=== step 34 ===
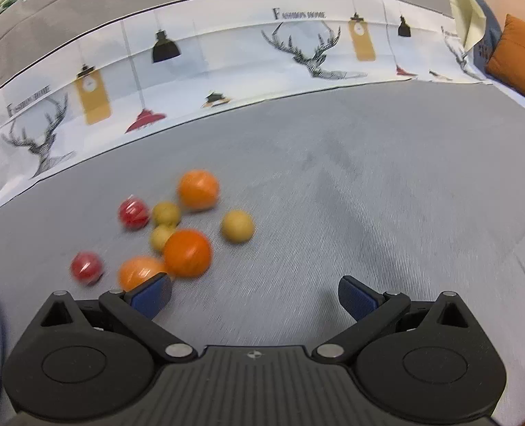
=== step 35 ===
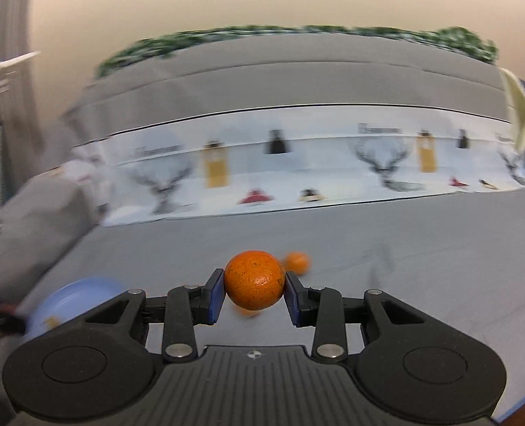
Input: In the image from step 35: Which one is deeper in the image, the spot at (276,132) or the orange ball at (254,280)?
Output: spot at (276,132)
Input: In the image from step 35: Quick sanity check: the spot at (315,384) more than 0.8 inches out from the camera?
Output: yes
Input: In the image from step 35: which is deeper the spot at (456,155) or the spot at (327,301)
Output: spot at (456,155)
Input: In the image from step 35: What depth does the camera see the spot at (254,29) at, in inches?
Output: 25.1
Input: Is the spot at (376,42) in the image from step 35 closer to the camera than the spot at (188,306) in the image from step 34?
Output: no
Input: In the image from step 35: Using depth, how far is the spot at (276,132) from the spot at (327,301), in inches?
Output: 23.5
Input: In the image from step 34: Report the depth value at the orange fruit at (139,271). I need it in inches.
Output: 6.3
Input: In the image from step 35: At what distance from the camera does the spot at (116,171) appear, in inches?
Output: 25.4
